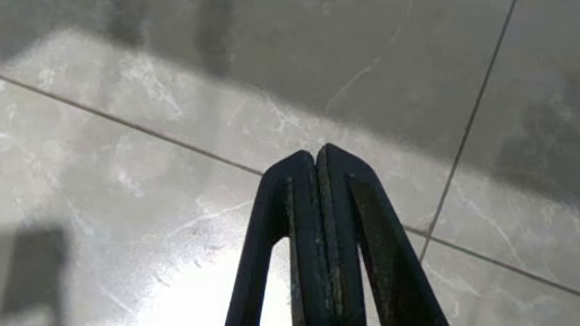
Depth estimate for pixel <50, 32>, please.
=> Around 73.3 cm
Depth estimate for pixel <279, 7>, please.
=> Around 72.9 cm
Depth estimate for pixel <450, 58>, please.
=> Around 70.8 cm
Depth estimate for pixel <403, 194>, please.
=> Around 67.4 cm
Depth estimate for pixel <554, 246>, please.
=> Around 65.6 cm
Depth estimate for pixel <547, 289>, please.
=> Around 64.7 cm
